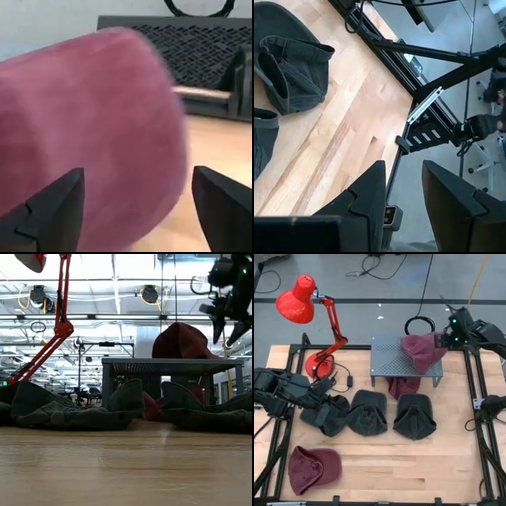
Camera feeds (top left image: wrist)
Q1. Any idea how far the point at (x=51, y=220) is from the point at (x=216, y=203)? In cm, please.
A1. 5 cm

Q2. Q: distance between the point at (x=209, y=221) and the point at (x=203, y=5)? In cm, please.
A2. 130 cm

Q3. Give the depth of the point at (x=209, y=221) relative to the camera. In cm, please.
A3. 9 cm

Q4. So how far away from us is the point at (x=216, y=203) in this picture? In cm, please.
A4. 9 cm

